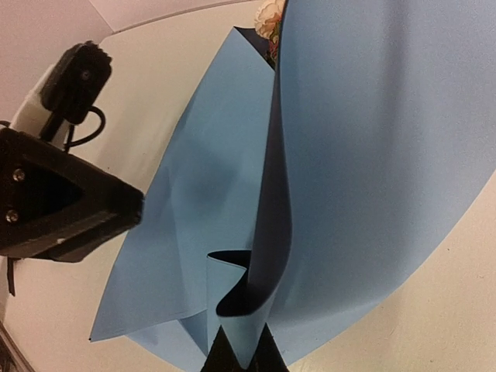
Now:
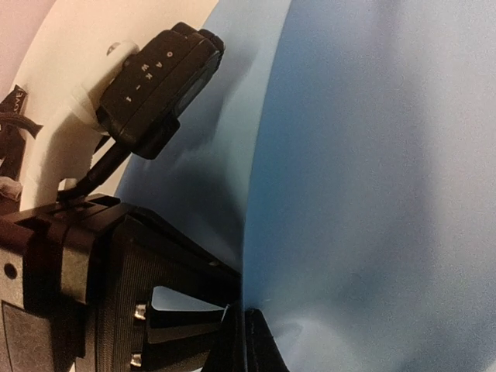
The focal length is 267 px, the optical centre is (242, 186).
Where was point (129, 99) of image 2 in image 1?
moved
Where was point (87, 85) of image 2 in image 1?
moved
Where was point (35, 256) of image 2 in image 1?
on the gripper
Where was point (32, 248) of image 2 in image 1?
on the gripper
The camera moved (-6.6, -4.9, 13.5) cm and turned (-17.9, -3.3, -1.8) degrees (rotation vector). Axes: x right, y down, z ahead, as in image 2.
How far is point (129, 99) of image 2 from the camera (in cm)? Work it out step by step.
In image 1: it moved, so can't triangulate
Estimated depth ≈ 7.8 cm
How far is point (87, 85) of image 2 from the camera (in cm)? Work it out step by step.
In image 1: it moved, so can't triangulate
Estimated depth ≈ 7.4 cm
